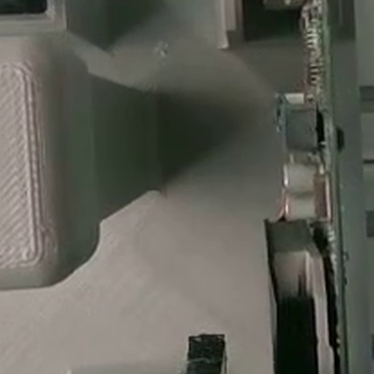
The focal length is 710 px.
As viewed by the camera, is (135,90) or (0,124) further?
(135,90)

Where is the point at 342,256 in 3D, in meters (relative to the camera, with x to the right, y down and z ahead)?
(0.031, 0.014, 0.141)

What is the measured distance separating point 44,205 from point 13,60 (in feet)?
0.054

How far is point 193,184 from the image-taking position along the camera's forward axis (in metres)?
0.221

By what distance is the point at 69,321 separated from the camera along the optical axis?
228 millimetres

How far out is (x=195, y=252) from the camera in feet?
0.732

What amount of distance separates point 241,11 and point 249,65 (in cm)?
3.8

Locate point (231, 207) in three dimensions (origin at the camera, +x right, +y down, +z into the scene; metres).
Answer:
(0.014, 0.006, 0.221)

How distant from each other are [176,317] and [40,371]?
0.149 ft

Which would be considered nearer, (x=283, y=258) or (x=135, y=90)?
(x=283, y=258)

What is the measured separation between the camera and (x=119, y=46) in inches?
8.64

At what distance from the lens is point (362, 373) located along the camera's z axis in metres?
0.223

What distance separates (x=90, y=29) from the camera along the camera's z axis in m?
0.202

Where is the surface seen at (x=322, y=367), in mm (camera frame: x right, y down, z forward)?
(28, 37, 144)

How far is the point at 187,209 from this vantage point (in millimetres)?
222

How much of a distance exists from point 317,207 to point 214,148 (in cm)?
7.8

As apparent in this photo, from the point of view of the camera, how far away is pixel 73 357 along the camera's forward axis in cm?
22.9

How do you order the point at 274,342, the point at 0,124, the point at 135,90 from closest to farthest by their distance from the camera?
the point at 0,124 → the point at 274,342 → the point at 135,90

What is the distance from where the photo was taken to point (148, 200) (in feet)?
0.730

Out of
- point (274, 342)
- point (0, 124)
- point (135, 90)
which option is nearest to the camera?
point (0, 124)

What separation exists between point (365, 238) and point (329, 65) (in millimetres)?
97

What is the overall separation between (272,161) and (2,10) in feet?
0.293
